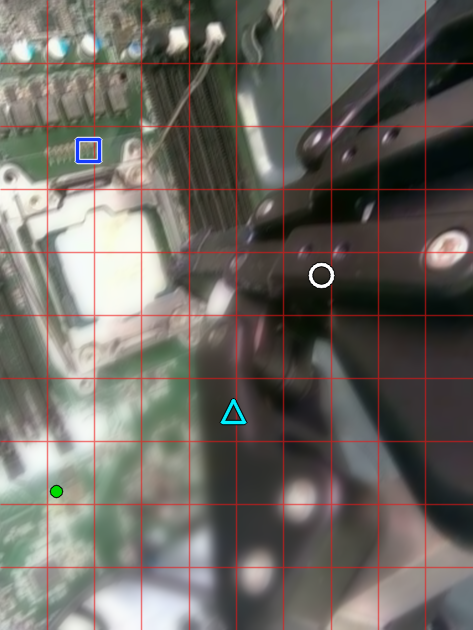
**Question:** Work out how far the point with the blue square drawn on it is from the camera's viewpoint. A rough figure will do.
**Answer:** It's 21 centimetres away.

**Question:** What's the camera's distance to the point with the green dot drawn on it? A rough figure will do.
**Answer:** 22 centimetres, roughly.

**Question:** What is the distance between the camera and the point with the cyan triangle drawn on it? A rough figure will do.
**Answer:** Somewhere near 9 centimetres.

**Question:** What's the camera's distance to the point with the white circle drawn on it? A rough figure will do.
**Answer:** The depth is 8 centimetres.

